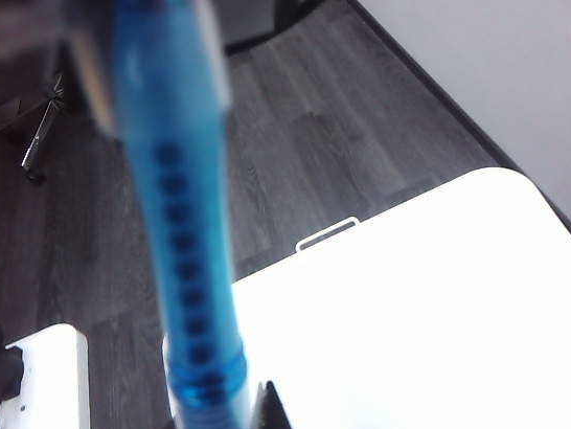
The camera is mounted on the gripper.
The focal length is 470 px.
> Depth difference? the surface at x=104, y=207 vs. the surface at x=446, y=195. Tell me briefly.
About 3.8ft.
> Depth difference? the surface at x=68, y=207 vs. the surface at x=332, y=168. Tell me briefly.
About 1.0ft.
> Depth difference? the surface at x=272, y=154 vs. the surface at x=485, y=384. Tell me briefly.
About 3.8ft.
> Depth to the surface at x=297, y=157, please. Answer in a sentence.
It's roughly 5.1ft from the lens.
